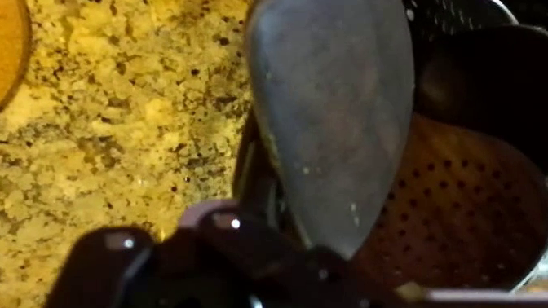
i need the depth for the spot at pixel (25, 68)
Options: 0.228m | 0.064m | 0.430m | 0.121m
0.430m
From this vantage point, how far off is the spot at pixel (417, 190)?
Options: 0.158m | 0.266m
0.266m
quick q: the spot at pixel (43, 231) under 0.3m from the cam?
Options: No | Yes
No
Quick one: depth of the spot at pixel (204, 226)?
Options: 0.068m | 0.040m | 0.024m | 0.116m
0.116m
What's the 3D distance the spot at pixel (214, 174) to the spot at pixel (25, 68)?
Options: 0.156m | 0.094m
0.156m
